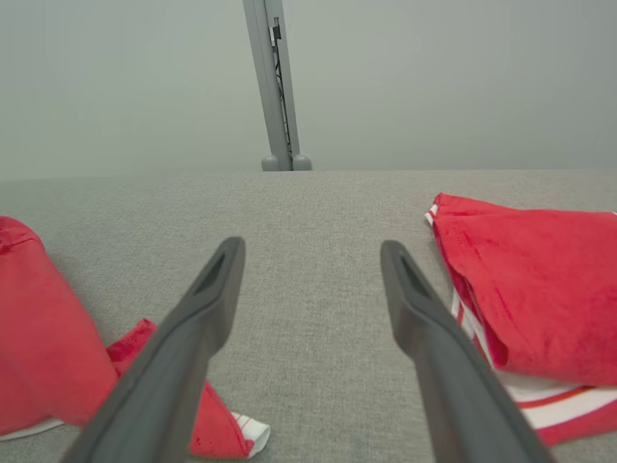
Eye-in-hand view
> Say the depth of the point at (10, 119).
About 816 millimetres.
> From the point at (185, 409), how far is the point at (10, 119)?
About 1060 millimetres.
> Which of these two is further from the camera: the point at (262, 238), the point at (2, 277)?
The point at (262, 238).
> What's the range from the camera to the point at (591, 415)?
About 166 millimetres.
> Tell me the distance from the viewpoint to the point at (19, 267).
About 243 millimetres.
